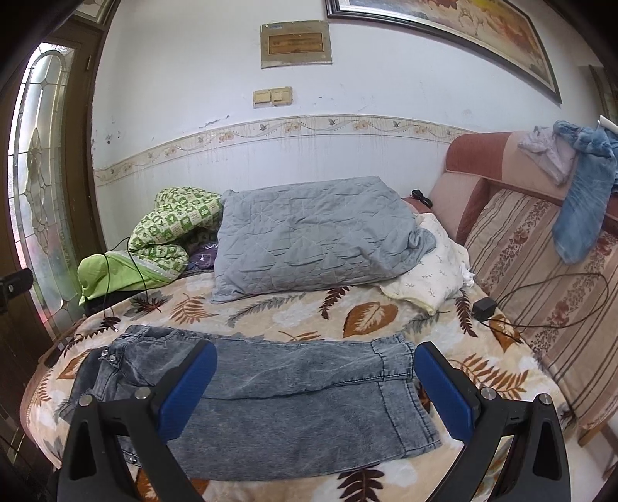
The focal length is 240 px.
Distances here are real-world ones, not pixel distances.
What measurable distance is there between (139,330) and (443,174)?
4.431ft

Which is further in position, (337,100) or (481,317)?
(337,100)

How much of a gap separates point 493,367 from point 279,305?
536 mm

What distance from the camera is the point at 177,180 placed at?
961 millimetres

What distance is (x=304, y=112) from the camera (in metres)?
0.884

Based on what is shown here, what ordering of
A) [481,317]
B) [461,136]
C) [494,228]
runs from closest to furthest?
[481,317], [494,228], [461,136]

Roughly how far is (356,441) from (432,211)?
3.120 ft

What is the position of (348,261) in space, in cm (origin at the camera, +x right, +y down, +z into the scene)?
(9.4, -2.8, 63.3)

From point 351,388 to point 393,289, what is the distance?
36.7cm

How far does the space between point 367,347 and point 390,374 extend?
0.101 m

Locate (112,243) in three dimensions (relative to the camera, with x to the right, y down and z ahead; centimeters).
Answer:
(-116.6, -16.7, 99.7)

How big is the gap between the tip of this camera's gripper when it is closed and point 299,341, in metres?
0.382

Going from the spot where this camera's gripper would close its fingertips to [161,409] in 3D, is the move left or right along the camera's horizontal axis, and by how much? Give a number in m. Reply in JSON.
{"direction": "left", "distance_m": 0.055}

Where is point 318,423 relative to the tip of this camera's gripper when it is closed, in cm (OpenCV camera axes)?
(0.5, 18.0, 16.1)

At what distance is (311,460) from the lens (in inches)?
9.35

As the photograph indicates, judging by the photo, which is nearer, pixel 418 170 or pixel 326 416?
pixel 326 416

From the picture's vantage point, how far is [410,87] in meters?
0.828

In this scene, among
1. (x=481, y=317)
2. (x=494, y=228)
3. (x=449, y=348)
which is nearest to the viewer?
(x=449, y=348)

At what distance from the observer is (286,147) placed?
945 millimetres

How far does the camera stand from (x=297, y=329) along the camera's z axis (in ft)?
1.758

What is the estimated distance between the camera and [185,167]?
3.083 feet

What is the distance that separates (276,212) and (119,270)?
1.862 ft

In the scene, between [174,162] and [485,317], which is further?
[174,162]

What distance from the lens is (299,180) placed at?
39.64 inches

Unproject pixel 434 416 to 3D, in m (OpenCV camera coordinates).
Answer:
(0.189, 0.226, 0.285)

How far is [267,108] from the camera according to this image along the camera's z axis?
0.866 m

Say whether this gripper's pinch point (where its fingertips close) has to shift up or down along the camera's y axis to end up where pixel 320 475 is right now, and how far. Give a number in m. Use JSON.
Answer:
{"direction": "down", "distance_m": 0.226}
